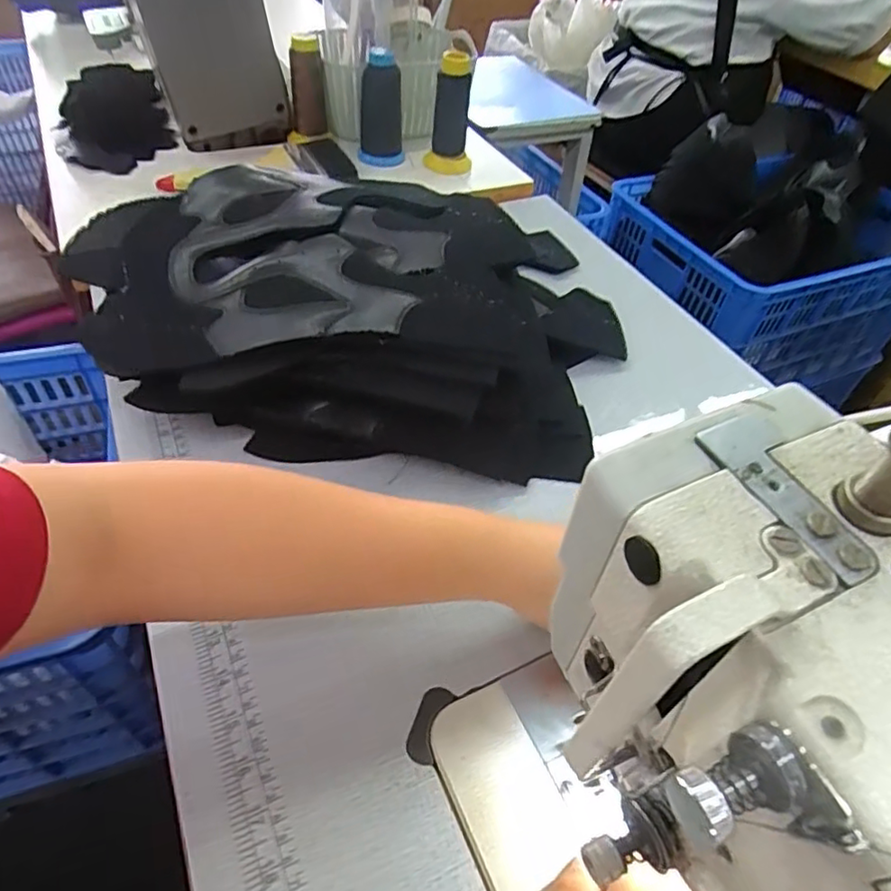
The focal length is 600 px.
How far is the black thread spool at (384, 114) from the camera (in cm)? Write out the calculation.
Endpoints: (381, 47), (381, 167)
Real size ≈ 14.7 cm
Size in pixels = 167 - 47 = 120 px
Depth = focal length * real size / size in pixels = 600 * 14.7 / 120 = 73.5 cm
